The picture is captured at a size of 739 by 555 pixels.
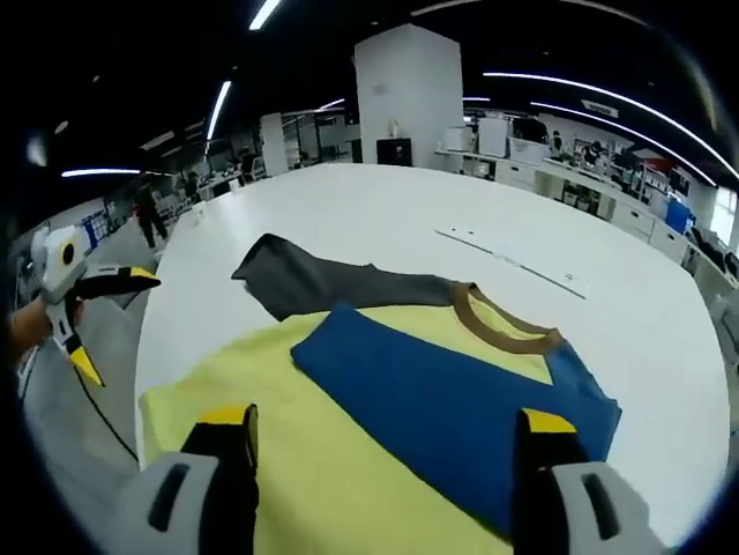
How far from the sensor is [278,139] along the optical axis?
474.6 cm

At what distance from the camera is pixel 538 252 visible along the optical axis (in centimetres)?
36.7

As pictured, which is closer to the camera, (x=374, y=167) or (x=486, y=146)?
(x=374, y=167)

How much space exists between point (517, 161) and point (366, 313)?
2268 millimetres

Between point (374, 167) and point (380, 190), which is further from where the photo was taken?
point (374, 167)

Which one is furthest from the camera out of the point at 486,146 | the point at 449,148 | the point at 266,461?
the point at 449,148

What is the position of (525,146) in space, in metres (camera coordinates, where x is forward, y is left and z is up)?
(1.557, -1.254, 1.326)

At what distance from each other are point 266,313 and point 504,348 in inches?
10.90

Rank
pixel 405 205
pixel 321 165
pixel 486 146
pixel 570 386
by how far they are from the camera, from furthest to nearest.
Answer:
1. pixel 486 146
2. pixel 321 165
3. pixel 405 205
4. pixel 570 386

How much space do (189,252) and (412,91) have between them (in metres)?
2.774

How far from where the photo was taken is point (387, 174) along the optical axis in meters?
0.994

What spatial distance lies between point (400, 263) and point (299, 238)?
230 mm

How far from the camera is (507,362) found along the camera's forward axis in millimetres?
200

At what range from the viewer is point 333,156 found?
532.5 cm

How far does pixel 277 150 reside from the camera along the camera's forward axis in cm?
487.6

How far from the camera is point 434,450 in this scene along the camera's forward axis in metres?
0.147

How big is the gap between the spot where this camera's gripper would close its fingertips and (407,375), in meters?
0.074

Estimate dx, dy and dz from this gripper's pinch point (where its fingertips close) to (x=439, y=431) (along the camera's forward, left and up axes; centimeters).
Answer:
(3.0, -3.1, -4.4)

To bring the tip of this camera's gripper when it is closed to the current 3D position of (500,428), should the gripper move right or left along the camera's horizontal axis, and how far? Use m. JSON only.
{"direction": "right", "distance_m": 0.079}

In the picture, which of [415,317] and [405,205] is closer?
[415,317]

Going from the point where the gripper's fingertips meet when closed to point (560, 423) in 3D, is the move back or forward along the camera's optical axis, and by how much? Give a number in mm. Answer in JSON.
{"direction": "back", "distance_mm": 56}

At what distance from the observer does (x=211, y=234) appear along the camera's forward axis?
0.590 m

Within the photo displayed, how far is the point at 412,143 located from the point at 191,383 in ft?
9.433

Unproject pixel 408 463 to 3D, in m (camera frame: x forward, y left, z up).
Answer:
(0.142, -0.018, -0.116)

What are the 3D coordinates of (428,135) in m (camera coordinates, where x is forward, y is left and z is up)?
(2.381, -0.548, 1.907)

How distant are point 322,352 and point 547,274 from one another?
334 mm

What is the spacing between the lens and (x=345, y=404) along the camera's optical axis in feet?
0.600
